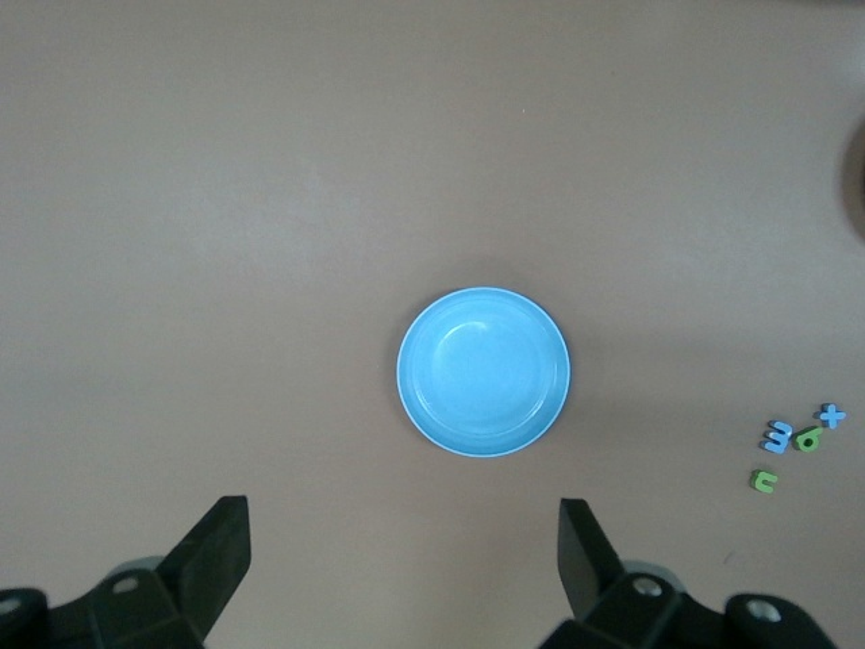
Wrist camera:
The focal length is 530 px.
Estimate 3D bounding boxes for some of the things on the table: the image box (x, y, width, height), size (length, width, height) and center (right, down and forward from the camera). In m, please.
1. blue plate: [397, 287, 173, 170], [0.194, 0.194, 0.021], [0.060, 0.056, 0.622] m

